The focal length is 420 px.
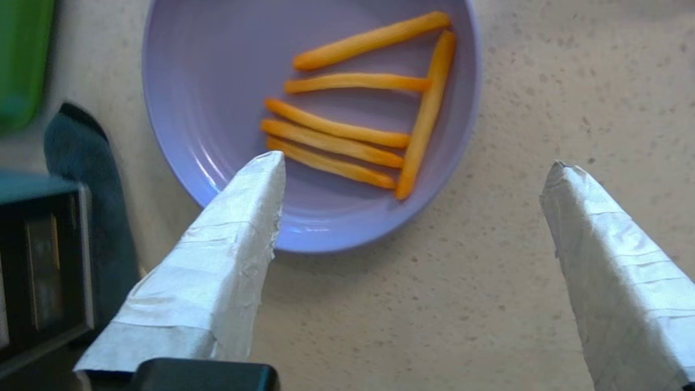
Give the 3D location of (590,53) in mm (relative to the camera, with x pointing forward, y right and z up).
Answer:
(210, 128, 75)

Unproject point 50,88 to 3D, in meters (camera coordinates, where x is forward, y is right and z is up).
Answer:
(0.321, -0.219, 0.079)

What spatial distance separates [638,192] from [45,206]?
342 mm

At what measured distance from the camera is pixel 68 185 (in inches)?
11.12

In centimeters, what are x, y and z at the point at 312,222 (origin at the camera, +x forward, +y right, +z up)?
(26.2, -2.1, -1.7)

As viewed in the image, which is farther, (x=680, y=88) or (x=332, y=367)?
(x=332, y=367)

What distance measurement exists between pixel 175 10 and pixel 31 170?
190 mm

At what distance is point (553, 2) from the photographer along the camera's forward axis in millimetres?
211

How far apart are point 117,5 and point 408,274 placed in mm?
262

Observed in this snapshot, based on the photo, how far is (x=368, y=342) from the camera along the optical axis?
10.98 inches

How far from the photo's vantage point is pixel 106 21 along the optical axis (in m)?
0.29

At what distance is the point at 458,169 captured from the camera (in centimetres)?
24.3

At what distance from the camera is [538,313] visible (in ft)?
0.79

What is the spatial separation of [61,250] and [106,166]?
0.07 metres

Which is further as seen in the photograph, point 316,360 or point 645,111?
point 316,360

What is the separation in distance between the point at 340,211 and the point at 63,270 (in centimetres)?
18.1

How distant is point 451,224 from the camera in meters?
0.25

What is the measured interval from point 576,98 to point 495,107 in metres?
0.04

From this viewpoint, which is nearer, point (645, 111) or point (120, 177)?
point (645, 111)

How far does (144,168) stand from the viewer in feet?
1.01

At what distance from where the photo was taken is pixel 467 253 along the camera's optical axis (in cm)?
24.9
